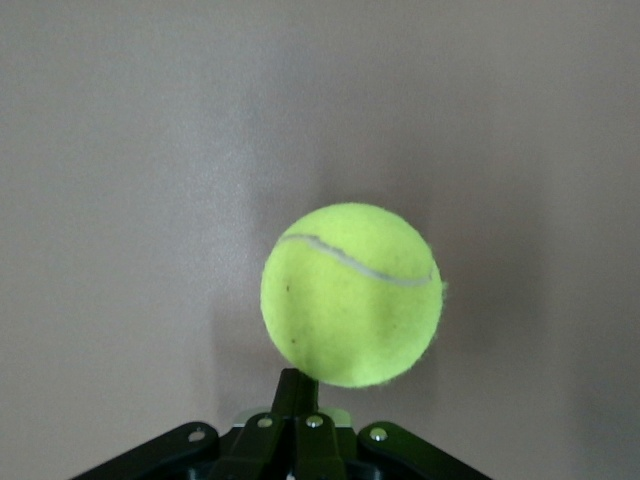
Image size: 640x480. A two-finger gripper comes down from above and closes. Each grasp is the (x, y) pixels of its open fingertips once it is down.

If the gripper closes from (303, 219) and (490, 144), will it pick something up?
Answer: No

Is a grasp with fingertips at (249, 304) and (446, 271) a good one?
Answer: Yes

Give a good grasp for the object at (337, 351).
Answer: [[245, 329], [451, 244]]

